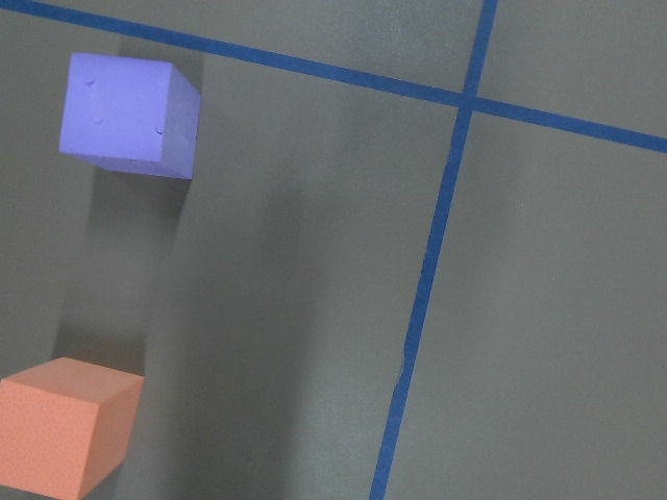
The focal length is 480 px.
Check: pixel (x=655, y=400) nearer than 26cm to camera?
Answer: no
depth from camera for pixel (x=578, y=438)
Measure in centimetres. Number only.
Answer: 33.4
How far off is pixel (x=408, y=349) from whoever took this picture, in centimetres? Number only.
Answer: 33.7
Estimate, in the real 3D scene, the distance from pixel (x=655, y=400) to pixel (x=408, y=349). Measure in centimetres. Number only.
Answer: 17.6
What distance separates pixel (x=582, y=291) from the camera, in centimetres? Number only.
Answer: 33.6
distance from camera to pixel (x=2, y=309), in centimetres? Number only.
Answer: 34.1
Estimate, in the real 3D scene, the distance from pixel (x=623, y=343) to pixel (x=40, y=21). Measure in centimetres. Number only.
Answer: 47.3
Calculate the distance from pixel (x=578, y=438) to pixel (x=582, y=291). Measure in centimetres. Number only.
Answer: 10.3
